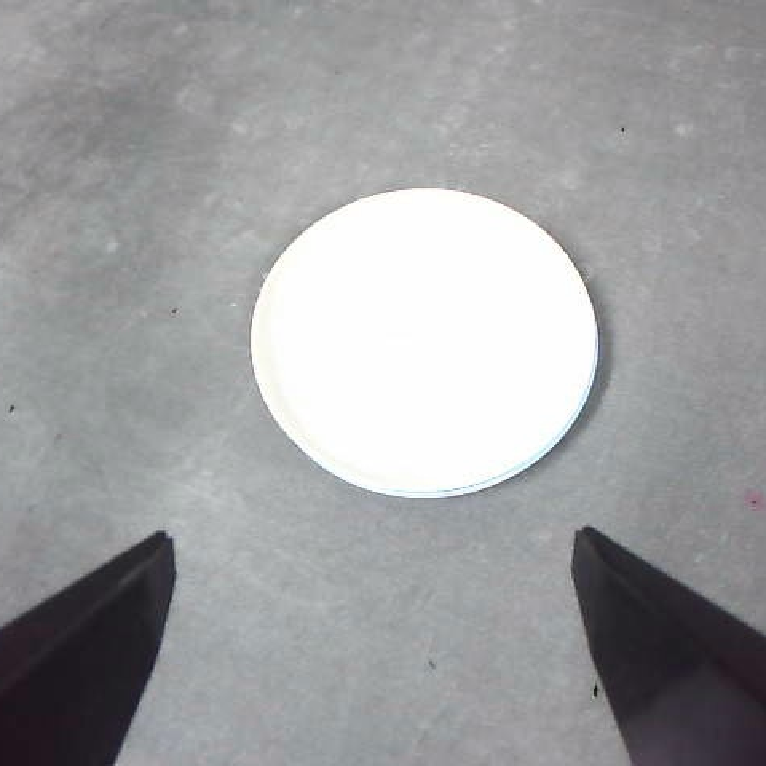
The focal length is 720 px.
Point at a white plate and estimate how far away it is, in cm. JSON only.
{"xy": [426, 334], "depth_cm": 45.6}
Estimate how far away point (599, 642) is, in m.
0.11
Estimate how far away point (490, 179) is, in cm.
51.2
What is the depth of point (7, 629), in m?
0.09
